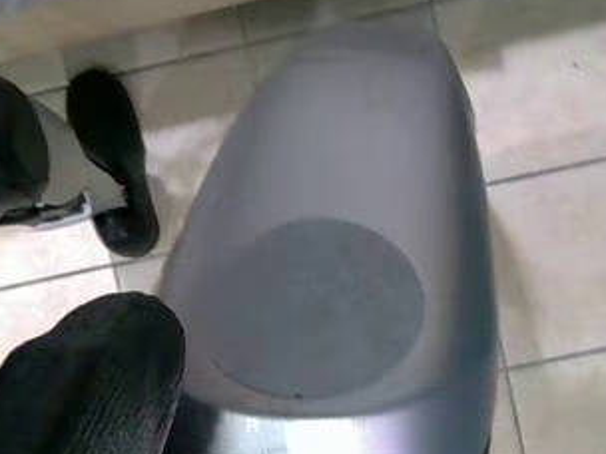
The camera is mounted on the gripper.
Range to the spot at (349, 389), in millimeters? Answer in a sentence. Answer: The spot at (349, 389) sits about 155 mm away.
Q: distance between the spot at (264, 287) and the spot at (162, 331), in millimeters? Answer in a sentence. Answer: It comes to 73 mm.
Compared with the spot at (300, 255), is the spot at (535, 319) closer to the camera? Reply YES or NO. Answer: NO
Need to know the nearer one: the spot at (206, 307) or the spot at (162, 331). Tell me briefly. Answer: Closer: the spot at (162, 331)
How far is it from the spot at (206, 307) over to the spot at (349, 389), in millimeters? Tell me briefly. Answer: Estimated: 37 mm.
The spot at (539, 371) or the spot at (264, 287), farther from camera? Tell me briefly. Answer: The spot at (539, 371), by depth.
